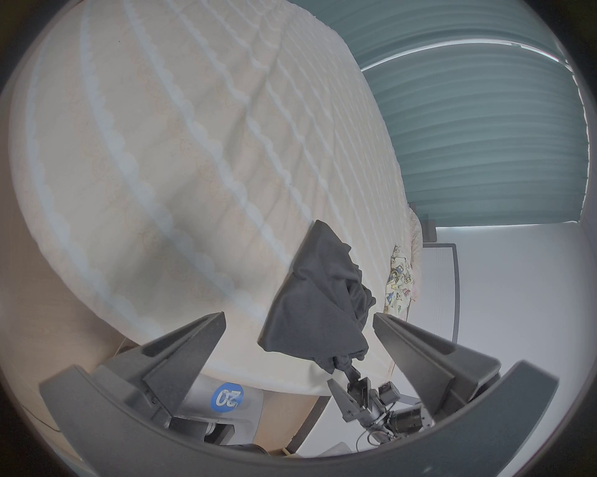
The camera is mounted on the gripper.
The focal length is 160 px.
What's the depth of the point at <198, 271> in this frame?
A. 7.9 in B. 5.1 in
B. 5.1 in
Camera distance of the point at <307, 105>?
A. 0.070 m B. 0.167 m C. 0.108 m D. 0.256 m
D. 0.256 m
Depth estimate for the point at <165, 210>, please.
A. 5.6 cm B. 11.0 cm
B. 11.0 cm
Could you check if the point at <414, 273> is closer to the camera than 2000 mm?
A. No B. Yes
B. Yes
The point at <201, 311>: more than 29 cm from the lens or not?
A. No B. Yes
A. No
